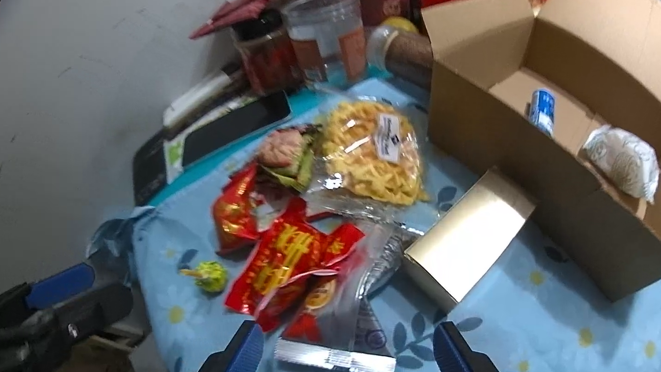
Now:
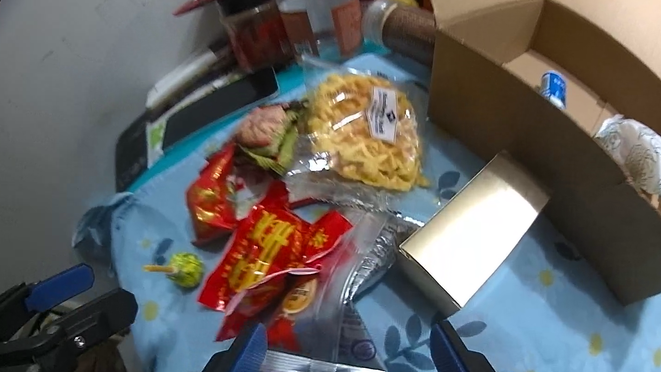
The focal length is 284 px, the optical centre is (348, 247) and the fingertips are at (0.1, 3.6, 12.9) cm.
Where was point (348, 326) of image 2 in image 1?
[363, 317]
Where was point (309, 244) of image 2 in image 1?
[327, 251]
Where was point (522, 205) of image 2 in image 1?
[511, 214]
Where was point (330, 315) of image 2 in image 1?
[347, 309]
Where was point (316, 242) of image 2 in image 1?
[334, 249]
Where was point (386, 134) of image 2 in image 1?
[391, 156]
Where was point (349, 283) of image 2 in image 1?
[363, 282]
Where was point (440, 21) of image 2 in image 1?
[437, 52]
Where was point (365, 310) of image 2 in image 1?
[376, 307]
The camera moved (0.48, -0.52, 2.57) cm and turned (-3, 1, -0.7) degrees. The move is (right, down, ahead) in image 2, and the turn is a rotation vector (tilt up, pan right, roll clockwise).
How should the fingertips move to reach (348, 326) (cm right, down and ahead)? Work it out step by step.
In image 1: (363, 317)
Lens distortion: small
With the camera's turn undone = (363, 317) rotated by (3, -1, 0.7) degrees = (357, 302)
Shift in y = 302 - 326 = -24 px
Pixels from centre = 302 - 247 = 55 px
Depth = (focal length · move down - pixels from centre · move ahead) / shift = (284 · (-0.52) - 55 · 2.57) / (-24) = (-147.68 - 141.35) / (-24) = -289.03 / (-24) = 12.0 cm
Right of the camera = (x - centre x) · depth / focal length = (348 - 348) · 12.0 / 284 = 0.0 cm
Down from the camera = (y - centre y) · depth / focal length = (326 - 247) · 12.0 / 284 = 3.3 cm
From the fingertips = (right, down, depth) - fingertips = (0.0, 3.3, 12.0) - (0.1, 3.6, 12.9) = (-0.1, -0.3, -0.9) cm
Would the fingertips close on that exact spot? yes
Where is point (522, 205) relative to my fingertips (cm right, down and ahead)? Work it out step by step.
In image 1: (511, 214)
Lens distortion: too large to triangulate
Depth ≈ 14.0 cm
Right of the camera ≈ 10.0 cm
Down from the camera ≈ -2.4 cm
From the fingertips = (right, down, depth) - fingertips = (10.0, -2.4, 14.0) - (0.1, 3.6, 12.9) = (9.9, -6.0, 1.1) cm
Would the fingertips close on that exact spot? no
